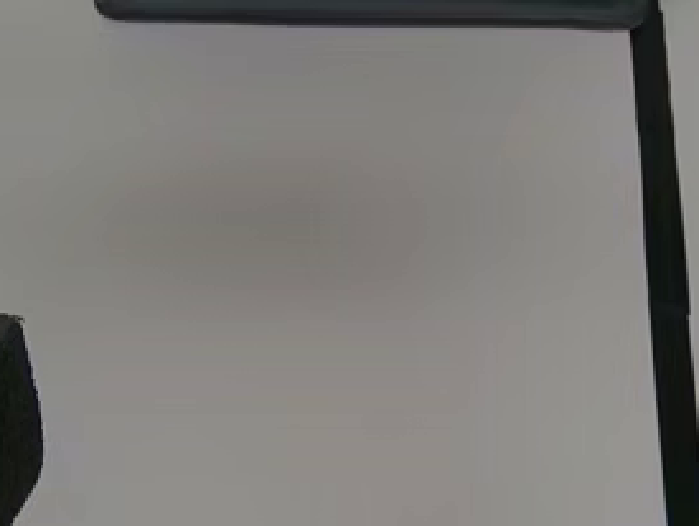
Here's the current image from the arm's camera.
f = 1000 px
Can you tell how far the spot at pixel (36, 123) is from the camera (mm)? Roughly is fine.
I'd estimate 533 millimeters.
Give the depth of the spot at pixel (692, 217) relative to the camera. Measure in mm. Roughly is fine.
Roughly 479 millimeters from the viewpoint.
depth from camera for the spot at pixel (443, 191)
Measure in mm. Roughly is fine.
Close to 497 millimeters.
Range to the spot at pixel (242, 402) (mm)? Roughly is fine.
Roughly 458 millimeters from the viewpoint.
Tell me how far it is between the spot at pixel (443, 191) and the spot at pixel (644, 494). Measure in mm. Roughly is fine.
Just about 175 millimeters.
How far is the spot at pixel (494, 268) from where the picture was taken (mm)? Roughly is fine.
That's 477 millimeters.
